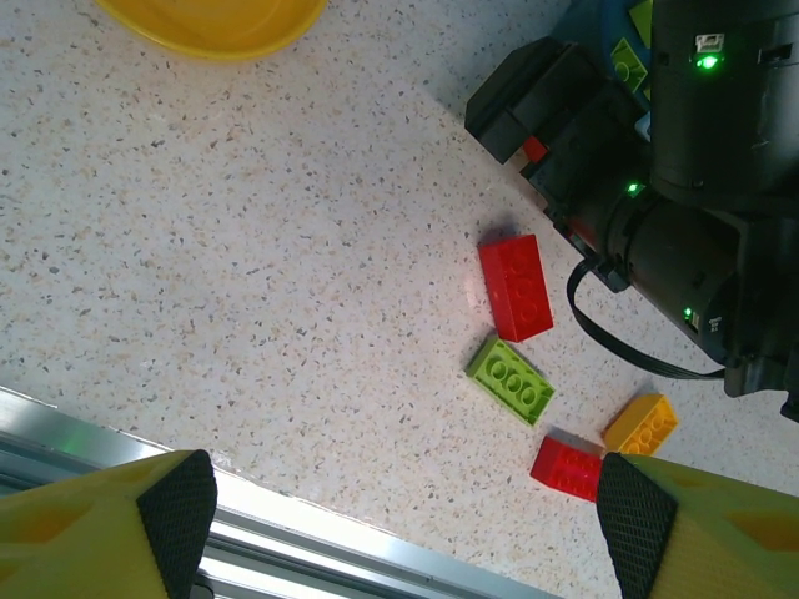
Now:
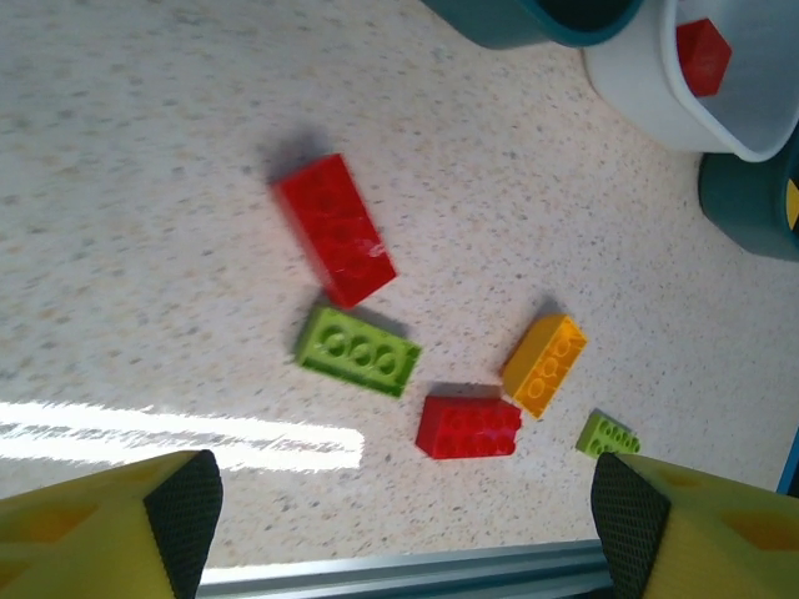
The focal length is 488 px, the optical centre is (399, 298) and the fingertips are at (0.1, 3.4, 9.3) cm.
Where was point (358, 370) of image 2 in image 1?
[507, 395]
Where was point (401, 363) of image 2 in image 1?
[537, 399]
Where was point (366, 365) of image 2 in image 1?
[515, 391]
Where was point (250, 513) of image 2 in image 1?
[407, 490]
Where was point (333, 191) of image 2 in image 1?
[523, 258]
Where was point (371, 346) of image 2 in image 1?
[520, 378]
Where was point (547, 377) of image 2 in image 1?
[642, 444]
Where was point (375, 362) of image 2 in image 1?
[520, 392]
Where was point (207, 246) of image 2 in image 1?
[433, 279]
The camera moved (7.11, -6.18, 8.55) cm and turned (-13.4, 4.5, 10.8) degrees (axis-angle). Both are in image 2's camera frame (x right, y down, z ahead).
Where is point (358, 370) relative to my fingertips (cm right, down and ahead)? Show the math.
Match in image 1: (507, 395)
Lens distortion: small
Corrected for the turn = (507, 395) rotated by (13.4, -4.5, -10.8) degrees = (471, 262)
Shift in x = 471 − 358 = 113 px
Pixels from centre = 471 − 399 = 72 px
Depth = (focal length × move right − pixels from centre × move ahead) ÷ shift = (488 × 7.11 − 72 × 8.55) ÷ 113 = (3469.68 − 615.6) ÷ 113 = 2854.08 ÷ 113 = 25.3 cm
Right of the camera = (x − centre x) × depth ÷ focal length = (358 − 399) × 25.3 ÷ 488 = -2.1 cm
Down from the camera = (y − centre y) × depth ÷ focal length = (370 − 298) × 25.3 ÷ 488 = 3.7 cm
Offset = (right, down, depth) − fingertips = (-2.1, 3.7, 25.3) − (0.1, 3.4, 9.3) = (-2.2, 0.3, 16.0) cm
Between the fingers? no
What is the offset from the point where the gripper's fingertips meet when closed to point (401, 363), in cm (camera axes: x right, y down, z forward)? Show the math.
Match in image 1: (537, 399)
Lens distortion: small
Corrected for the turn = (537, 399) rotated by (13.4, -4.5, -10.8) degrees = (500, 260)
Shift in y = 260 − 363 = -103 px
Pixels from centre = 260 − 298 = -38 px
Depth = (focal length × move down − pixels from centre × move ahead) ÷ shift = (488 × (-6.18) − (-38) × 8.55) ÷ (-103) = (-3015.84 − (-324.9)) ÷ (-103) = -2690.94 ÷ (-103) = 26.1 cm
Right of the camera = (x − centre x) × depth ÷ focal length = (401 − 399) × 26.1 ÷ 488 = 0.1 cm
Down from the camera = (y − centre y) × depth ÷ focal length = (363 − 298) × 26.1 ÷ 488 = 3.5 cm
Offset = (right, down, depth) − fingertips = (0.1, 3.5, 26.1) − (0.1, 3.4, 9.3) = (0.0, 0.1, 16.8) cm
Between the fingers? no
